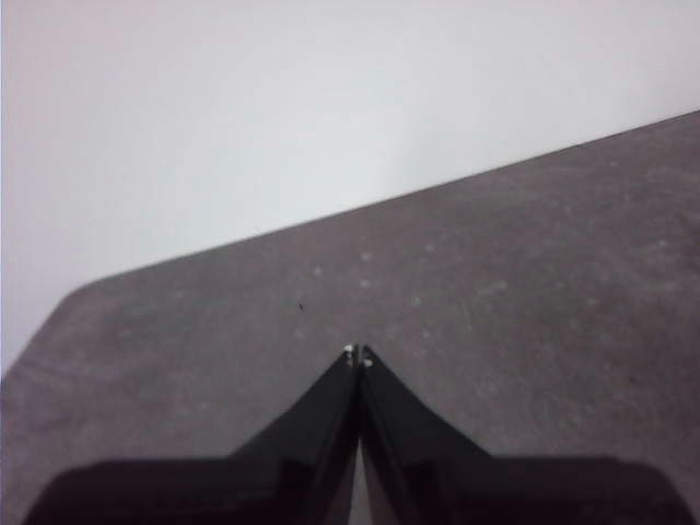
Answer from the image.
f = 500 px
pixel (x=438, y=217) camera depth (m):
0.70
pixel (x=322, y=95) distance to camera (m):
0.72
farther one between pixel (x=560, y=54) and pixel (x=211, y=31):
pixel (x=560, y=54)
